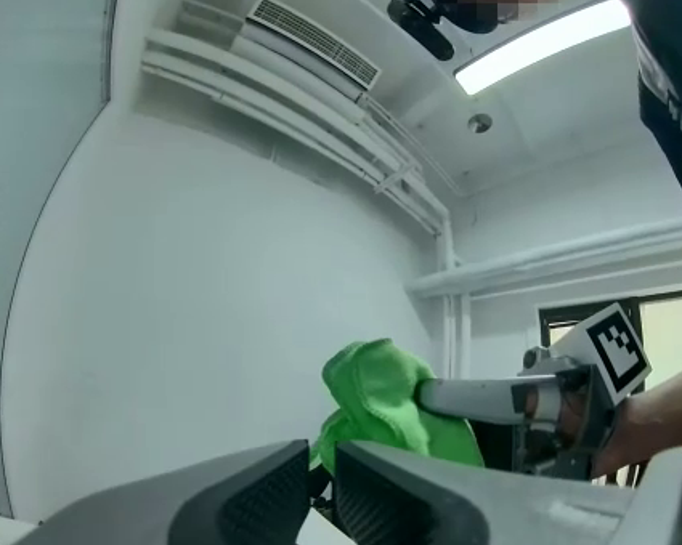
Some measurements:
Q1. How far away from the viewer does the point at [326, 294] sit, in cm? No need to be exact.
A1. 175 centimeters

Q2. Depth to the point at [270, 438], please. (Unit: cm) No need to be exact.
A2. 117 centimeters

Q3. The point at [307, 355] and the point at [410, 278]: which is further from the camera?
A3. The point at [410, 278]

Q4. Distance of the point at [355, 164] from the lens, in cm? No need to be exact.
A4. 195 centimeters

